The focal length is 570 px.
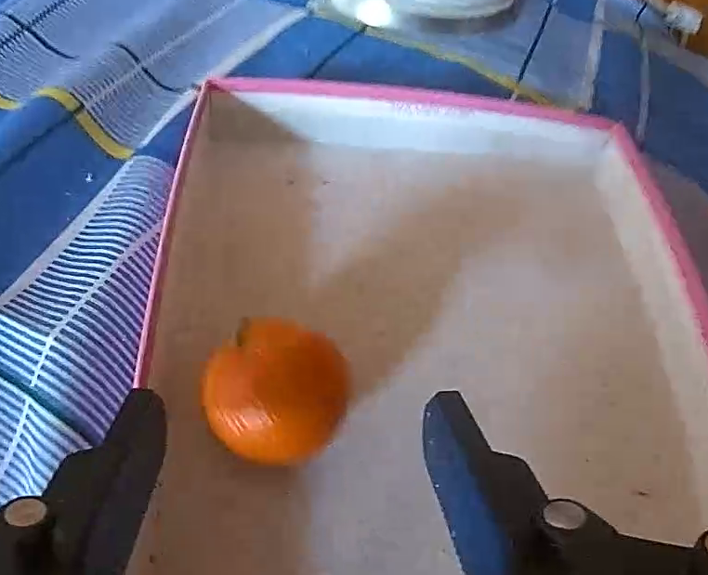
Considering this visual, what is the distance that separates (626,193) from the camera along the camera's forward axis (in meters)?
0.230

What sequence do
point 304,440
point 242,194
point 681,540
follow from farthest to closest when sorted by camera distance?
point 242,194
point 681,540
point 304,440

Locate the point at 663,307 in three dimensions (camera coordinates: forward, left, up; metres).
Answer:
(0.205, -0.124, -0.009)

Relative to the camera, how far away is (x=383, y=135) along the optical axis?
0.240m

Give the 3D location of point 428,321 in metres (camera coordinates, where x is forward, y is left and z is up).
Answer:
(0.197, -0.026, -0.012)

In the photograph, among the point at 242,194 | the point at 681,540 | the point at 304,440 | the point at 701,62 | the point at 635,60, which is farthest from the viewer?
the point at 701,62

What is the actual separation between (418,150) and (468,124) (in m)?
0.025

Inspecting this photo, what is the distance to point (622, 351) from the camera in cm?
20.1

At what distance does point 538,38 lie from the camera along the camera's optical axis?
13.37 inches

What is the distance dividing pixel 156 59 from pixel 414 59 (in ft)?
0.453

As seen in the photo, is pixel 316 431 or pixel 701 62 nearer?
pixel 316 431

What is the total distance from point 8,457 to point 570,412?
0.596 ft

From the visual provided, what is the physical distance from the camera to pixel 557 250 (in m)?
0.226

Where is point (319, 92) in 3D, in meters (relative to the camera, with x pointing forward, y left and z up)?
(0.225, 0.013, 0.080)

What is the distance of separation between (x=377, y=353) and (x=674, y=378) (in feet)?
0.383

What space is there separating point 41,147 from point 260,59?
121 mm

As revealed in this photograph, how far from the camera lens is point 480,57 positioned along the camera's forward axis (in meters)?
0.307

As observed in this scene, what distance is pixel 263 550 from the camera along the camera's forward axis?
0.476 ft

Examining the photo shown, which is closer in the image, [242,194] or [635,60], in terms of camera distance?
[242,194]

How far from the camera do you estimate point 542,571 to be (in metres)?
0.071

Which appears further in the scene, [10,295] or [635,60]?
[635,60]

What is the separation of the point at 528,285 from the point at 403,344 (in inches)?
2.30

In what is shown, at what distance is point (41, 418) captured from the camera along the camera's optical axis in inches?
5.59
